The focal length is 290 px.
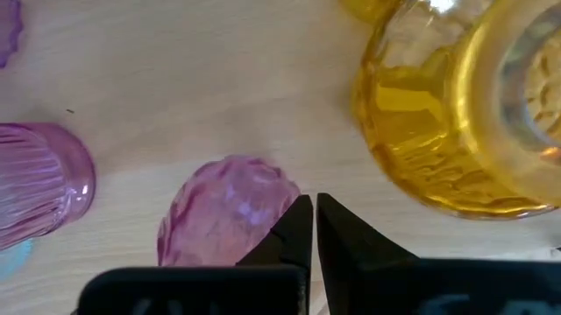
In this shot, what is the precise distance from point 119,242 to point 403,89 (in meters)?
0.184

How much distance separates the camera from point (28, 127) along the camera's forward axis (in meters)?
0.152

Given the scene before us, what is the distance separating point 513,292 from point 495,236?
0.149m

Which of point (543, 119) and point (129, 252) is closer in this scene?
point (543, 119)

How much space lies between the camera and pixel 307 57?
0.480 feet

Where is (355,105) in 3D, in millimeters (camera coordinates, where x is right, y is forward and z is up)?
(36, 148, 27)

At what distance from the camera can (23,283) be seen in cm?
18.9

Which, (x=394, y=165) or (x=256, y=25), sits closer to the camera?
(x=394, y=165)

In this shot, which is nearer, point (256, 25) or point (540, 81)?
point (540, 81)

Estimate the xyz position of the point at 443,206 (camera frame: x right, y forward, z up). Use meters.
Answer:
(0.043, 0.077, -0.013)

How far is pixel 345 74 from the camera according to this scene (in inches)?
5.74

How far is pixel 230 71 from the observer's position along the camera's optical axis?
15.1 cm

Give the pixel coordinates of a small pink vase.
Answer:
[226, 210]

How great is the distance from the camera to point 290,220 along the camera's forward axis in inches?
3.12

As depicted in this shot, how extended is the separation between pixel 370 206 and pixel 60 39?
196 millimetres

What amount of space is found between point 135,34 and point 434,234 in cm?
19.7

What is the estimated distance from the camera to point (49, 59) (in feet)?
0.522

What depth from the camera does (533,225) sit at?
15.1cm
